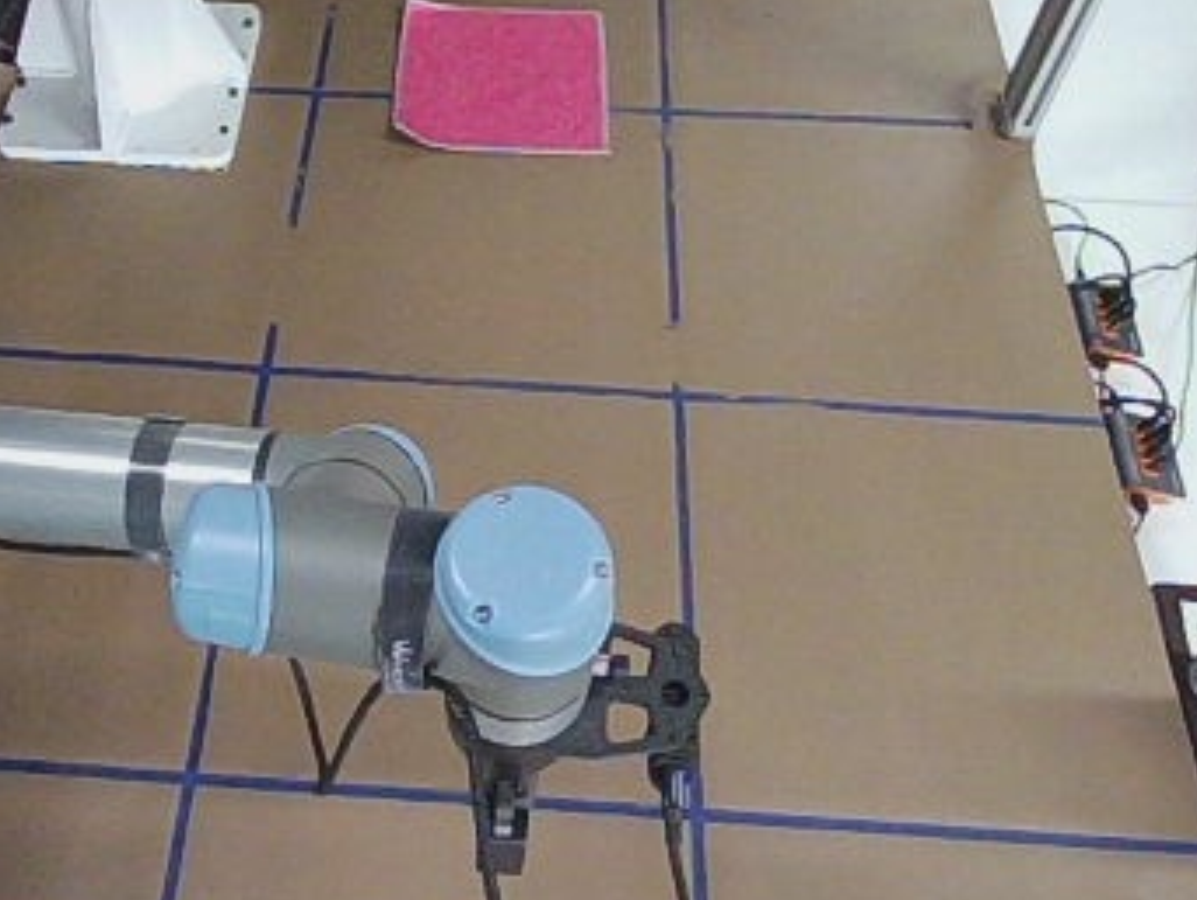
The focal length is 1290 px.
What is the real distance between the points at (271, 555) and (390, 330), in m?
0.732
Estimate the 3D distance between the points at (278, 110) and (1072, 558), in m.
0.933
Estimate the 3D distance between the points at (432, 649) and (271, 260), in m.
0.837
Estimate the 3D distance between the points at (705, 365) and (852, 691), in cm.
34.4
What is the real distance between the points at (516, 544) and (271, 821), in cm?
55.5
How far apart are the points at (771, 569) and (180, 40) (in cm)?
83.4
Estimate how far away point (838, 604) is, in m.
1.112
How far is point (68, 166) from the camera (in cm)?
140.7
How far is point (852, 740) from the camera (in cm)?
103.9
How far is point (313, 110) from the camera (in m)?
1.465
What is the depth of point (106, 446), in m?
0.703
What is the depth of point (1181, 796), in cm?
101.6
